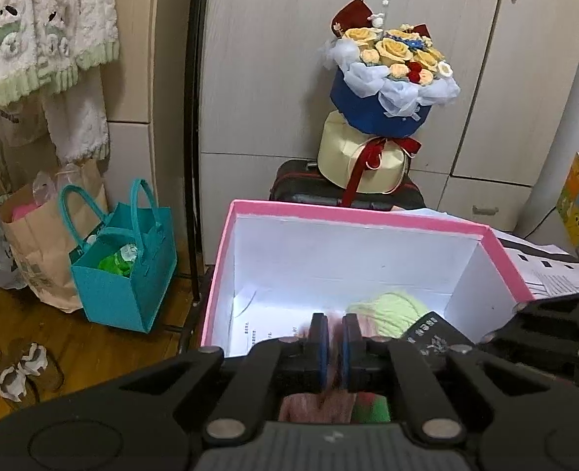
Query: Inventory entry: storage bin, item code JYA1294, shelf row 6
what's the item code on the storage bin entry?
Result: The item code is JYA1294.
Query: how far away is the flower bouquet at (391, 74) from the camera in this shot
Round it.
Result: Estimated at 57 centimetres.
Query: Which one is more distant from the lens: the dark suitcase at (298, 182) or the pink box at (351, 219)?
Result: That would be the dark suitcase.
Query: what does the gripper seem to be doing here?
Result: reaching into an open box
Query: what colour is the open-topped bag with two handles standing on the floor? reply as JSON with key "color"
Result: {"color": "teal"}
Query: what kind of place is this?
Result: indoor room with wood floor
